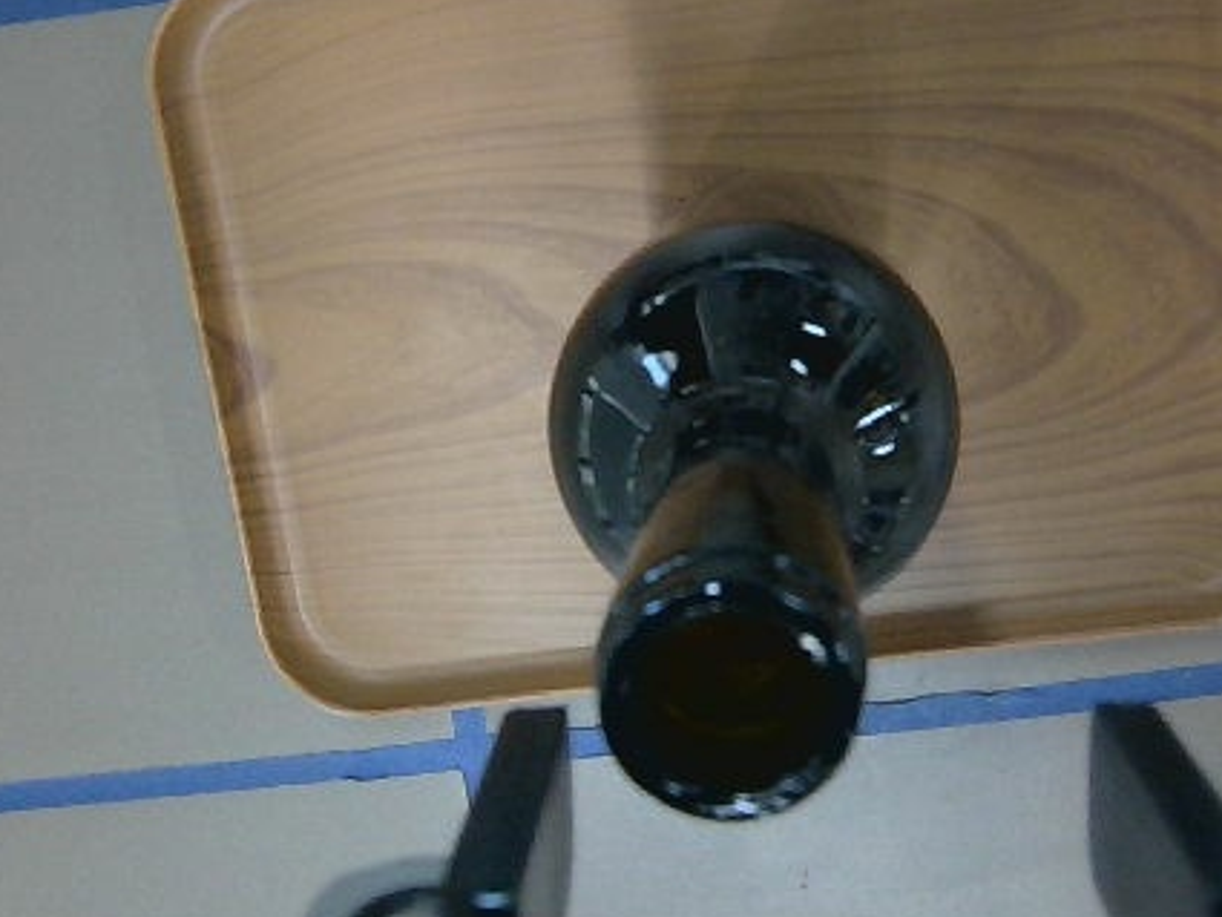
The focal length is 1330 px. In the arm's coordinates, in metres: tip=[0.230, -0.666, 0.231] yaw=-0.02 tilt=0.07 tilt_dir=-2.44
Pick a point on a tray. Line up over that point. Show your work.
Tray: pixel (993, 73)
Where the gripper would land: (808, 373)
Gap right in the picture ~ 0.051 m
Gap up in the picture ~ 0.085 m
Picture right, in the arm's axes = (cos(yaw), sin(yaw)) = (cos(-0.02), sin(-0.02)) = (1.000, -0.020)
Picture up, in the arm's axes = (-sin(yaw), cos(yaw)) = (0.020, 1.000)
Move = gap right * picture right + gap up * picture up = 0.051 * (1.000, -0.020) + 0.085 * (0.020, 1.000) = (0.053, 0.084) m
Target = tip + move = (0.230, -0.666) + (0.053, 0.084) = (0.283, -0.582) m
Distance to move = sqrt(0.053**2 + 0.084**2) = 0.099 m
Lined up already (within 0.02 m)? 0.099 >= 0.02, so no
